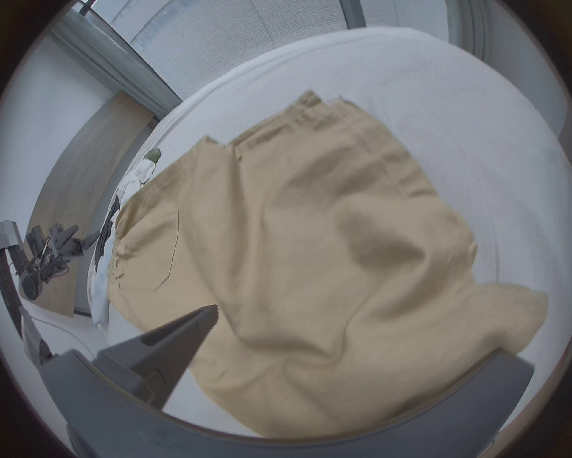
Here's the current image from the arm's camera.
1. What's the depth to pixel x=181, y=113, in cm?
55
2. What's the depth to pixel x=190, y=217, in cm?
16
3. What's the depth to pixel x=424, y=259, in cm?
7
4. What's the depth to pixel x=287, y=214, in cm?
12
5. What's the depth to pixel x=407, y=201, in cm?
9
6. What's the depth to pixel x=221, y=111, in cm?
29
